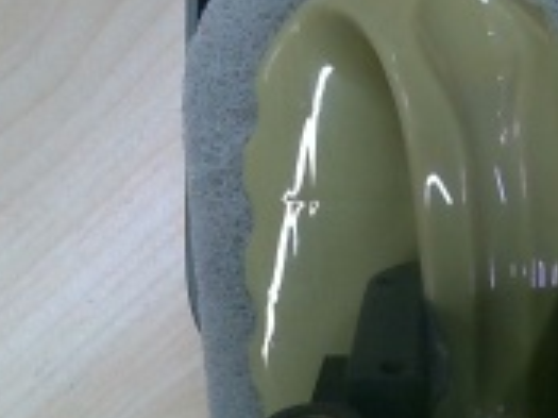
<question>Estimate depth: the spot at (84, 368).
Options: 53.2 centimeters | 116.4 centimeters | 11.1 centimeters | 24.3 centimeters</question>
<answer>24.3 centimeters</answer>
<question>Estimate depth: the spot at (161, 413).
Options: 7.2 centimeters | 3.9 centimeters | 24.2 centimeters | 13.2 centimeters</question>
<answer>24.2 centimeters</answer>
<question>Estimate depth: the spot at (294, 349).
Options: 20.6 centimeters | 10.5 centimeters</question>
<answer>10.5 centimeters</answer>
